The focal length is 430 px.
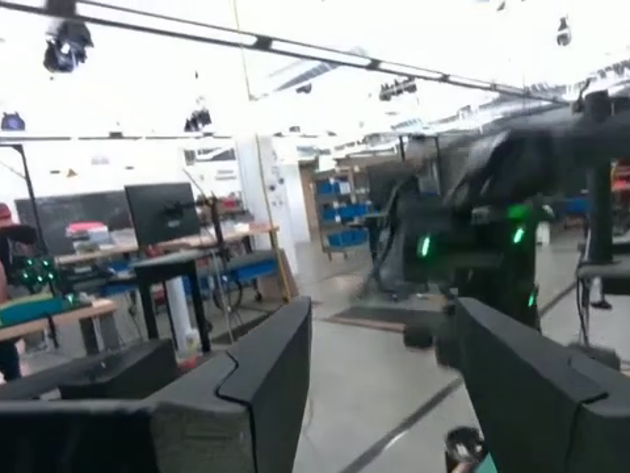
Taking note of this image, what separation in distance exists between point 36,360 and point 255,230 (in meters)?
2.28

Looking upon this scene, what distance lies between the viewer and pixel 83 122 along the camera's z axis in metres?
4.91

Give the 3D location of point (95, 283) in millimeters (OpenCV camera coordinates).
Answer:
(-1463, 312, 2939)

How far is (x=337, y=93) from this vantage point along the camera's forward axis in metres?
5.69

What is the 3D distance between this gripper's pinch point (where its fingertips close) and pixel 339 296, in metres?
5.09

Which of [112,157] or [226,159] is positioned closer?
[112,157]

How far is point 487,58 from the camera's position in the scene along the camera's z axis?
514.3cm

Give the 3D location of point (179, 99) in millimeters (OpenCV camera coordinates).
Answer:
(-1680, -1707, 5429)

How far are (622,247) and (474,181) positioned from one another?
0.89m

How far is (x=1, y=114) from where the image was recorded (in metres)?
4.48

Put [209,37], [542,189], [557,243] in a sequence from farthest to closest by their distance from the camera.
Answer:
[557,243], [209,37], [542,189]

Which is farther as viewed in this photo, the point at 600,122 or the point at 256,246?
the point at 256,246

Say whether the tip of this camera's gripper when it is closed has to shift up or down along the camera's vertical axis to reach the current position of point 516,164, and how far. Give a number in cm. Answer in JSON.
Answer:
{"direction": "up", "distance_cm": 7.9}

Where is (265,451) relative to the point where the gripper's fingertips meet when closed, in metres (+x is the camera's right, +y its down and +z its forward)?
(-0.026, 0.013, -0.042)

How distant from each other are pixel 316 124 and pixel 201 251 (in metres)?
3.04

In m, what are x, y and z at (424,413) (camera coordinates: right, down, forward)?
(0.602, 0.968, 2.278)

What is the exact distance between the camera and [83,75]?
4.45m

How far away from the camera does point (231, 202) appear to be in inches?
220.42

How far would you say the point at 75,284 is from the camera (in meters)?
2.79

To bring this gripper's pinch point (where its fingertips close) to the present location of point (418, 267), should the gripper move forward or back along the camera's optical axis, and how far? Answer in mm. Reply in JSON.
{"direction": "forward", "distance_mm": 245}

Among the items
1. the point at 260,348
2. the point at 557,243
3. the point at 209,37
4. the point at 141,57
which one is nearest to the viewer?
the point at 260,348

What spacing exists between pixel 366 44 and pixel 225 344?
10.427 ft

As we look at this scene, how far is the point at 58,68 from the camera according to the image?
12.978 ft

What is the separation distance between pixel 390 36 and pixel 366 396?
11.641 feet

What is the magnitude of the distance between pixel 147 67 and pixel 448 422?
442.5 cm

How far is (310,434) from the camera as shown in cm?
228.8

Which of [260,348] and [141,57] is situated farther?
[141,57]
